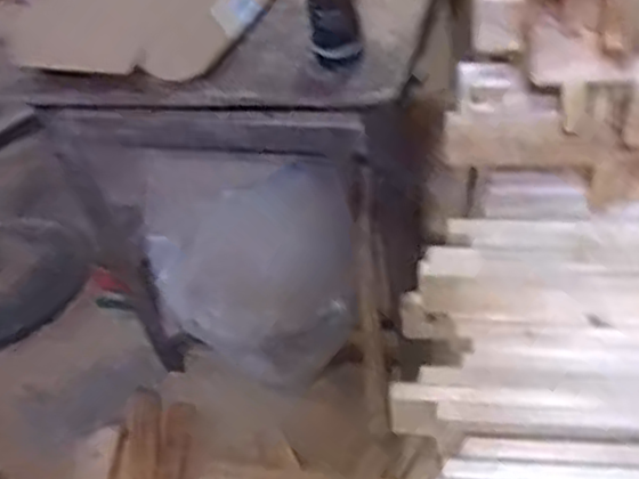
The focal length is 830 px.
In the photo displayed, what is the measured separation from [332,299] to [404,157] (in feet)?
1.05

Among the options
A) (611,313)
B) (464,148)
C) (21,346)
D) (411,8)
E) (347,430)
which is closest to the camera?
(611,313)

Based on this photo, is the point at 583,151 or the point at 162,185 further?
the point at 162,185

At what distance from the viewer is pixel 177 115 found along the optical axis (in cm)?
140.5

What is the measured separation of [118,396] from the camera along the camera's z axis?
2069 millimetres

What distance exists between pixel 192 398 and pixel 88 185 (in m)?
0.48

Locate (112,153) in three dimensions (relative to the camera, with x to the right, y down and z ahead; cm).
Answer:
(-37.0, -15.2, 161.4)

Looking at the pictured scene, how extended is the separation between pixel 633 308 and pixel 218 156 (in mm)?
909

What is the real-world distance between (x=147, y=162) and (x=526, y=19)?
0.93 metres

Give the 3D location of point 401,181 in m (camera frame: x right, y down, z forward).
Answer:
(0.158, -0.109, 1.608)

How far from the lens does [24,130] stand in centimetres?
267.6

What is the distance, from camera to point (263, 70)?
134.4cm

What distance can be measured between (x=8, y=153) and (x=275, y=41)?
157.9 cm

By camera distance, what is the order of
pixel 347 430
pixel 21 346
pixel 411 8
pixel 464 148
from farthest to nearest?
pixel 21 346, pixel 347 430, pixel 411 8, pixel 464 148

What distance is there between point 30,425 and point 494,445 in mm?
1640

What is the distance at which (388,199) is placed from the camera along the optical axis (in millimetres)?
1619

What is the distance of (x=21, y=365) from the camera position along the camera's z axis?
7.005 ft

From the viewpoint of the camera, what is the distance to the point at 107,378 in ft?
6.73

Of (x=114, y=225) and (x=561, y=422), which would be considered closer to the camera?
(x=561, y=422)

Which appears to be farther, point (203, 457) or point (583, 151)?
point (203, 457)

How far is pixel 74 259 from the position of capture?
209.9cm

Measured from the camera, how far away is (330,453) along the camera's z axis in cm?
163.8

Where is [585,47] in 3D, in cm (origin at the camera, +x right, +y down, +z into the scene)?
(23.2, -16.7, 71.9)
